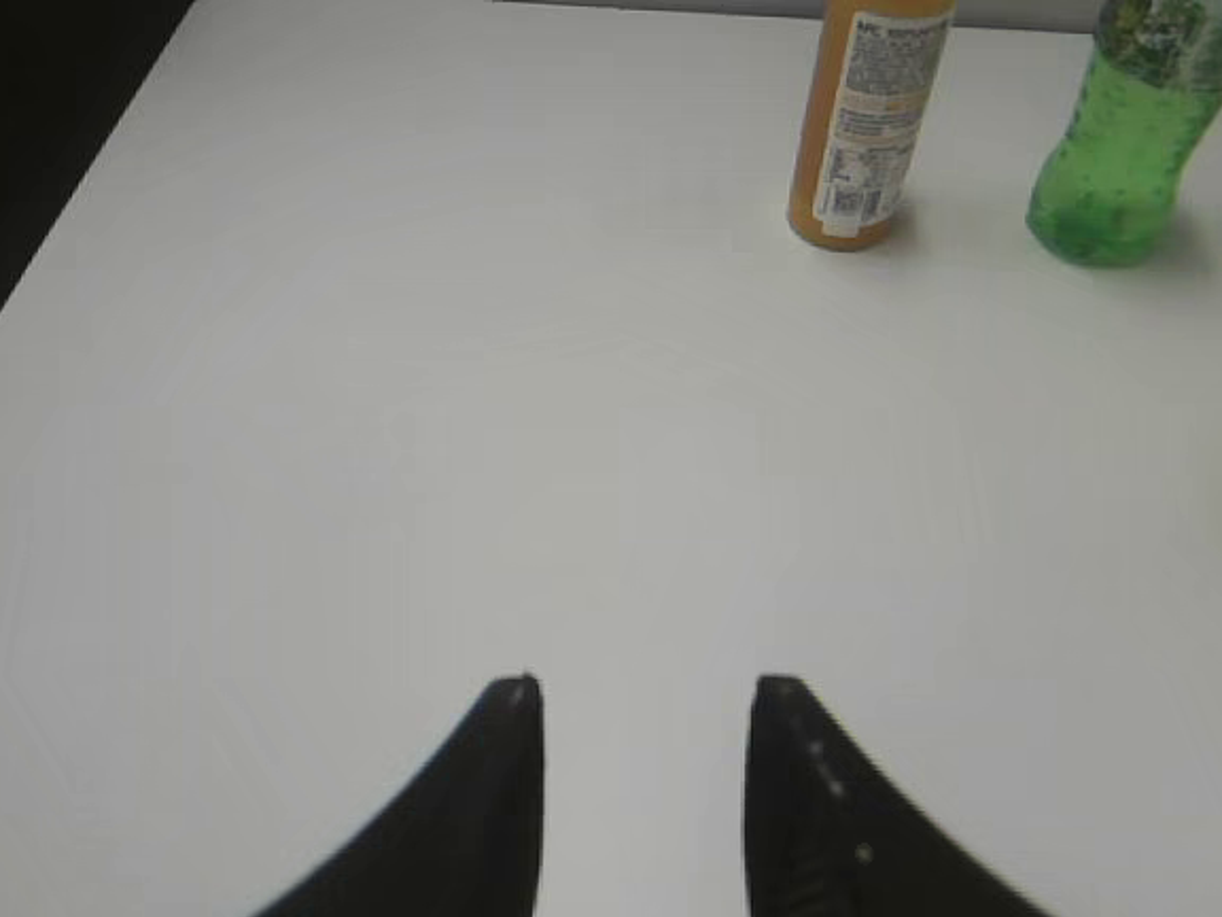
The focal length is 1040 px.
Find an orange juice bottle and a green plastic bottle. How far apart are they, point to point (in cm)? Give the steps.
Orange juice bottle: pixel (864, 124), depth ~ 44.2 cm
Green plastic bottle: pixel (1131, 132), depth ~ 44.0 cm
Difference across the image ~ 11.1 cm
Depth difference = 44.2 - 44.0 = 0.2 cm
Straight-line distance = sqrt(difference across the image**2 + depth difference**2) = sqrt(11.1**2 + 0.2**2) = 11.1 cm
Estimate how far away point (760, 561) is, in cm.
38.2
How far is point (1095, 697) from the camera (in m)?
0.352
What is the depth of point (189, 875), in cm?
30.8
